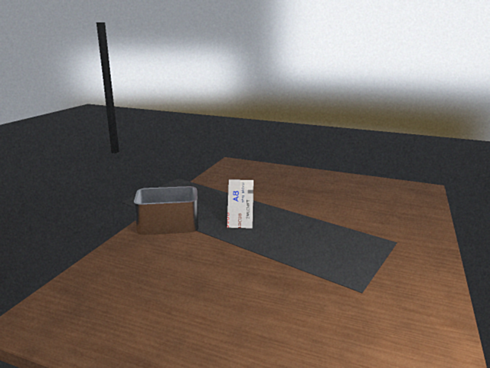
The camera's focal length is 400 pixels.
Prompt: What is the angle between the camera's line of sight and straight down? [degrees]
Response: 68

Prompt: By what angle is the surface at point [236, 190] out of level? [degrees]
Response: 56

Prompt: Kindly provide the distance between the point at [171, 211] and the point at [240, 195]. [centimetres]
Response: 17.2

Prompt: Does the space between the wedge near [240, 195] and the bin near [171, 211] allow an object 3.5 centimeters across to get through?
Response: Yes

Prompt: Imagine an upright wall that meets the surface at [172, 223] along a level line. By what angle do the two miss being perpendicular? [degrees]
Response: 90

